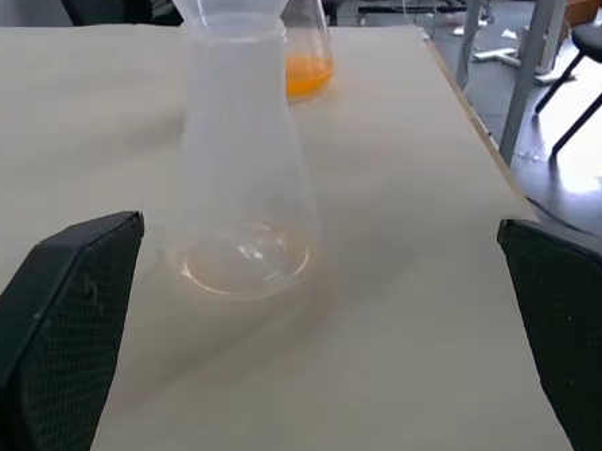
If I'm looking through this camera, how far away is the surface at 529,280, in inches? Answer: 3.7 in from the camera.
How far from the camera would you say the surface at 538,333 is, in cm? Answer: I'd say 9.0 cm.
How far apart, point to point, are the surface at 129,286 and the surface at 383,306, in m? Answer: That's roughly 0.169 m.
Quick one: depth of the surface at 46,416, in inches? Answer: Its depth is about 2.4 in.
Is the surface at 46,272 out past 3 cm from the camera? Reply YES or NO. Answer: YES.
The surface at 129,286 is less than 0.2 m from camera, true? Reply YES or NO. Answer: YES.
